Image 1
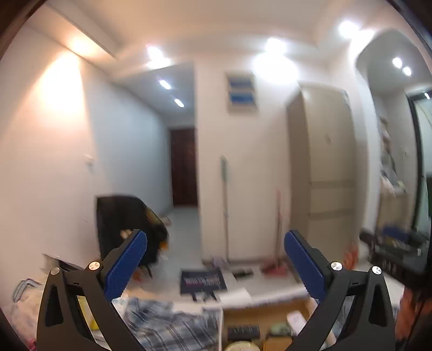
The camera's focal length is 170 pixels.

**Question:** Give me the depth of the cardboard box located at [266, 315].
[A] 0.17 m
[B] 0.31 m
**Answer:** [B] 0.31 m

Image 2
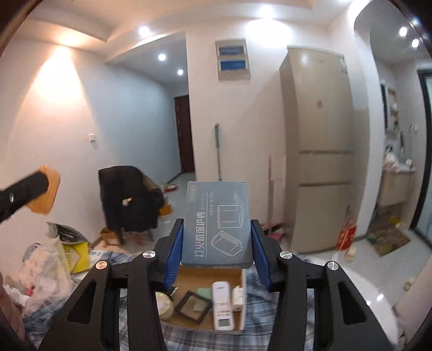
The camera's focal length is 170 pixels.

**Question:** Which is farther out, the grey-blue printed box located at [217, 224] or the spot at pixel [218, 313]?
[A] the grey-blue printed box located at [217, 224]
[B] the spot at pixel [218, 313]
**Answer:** [B] the spot at pixel [218, 313]

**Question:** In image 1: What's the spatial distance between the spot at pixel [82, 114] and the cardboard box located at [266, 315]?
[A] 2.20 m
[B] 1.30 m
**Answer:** [A] 2.20 m

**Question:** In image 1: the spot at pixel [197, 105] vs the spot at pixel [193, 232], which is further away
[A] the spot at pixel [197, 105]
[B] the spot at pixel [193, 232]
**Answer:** [B] the spot at pixel [193, 232]

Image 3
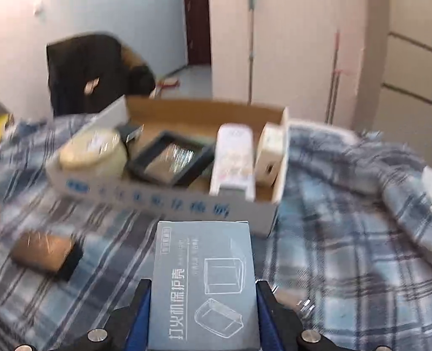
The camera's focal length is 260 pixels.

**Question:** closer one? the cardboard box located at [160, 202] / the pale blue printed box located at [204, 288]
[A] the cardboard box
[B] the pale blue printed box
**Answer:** [B] the pale blue printed box

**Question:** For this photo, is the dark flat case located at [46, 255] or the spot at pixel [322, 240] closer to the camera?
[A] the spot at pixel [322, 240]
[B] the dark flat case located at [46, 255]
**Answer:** [B] the dark flat case located at [46, 255]

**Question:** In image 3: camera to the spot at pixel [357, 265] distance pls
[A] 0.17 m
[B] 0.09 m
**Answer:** [A] 0.17 m

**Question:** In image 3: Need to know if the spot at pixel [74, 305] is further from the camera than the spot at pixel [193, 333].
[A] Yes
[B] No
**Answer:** [A] Yes

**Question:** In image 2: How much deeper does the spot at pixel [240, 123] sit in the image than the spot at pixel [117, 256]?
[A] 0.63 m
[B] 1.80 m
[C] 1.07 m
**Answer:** [C] 1.07 m

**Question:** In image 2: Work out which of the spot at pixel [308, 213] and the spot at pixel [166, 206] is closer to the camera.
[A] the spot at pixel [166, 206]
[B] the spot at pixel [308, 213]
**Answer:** [B] the spot at pixel [308, 213]

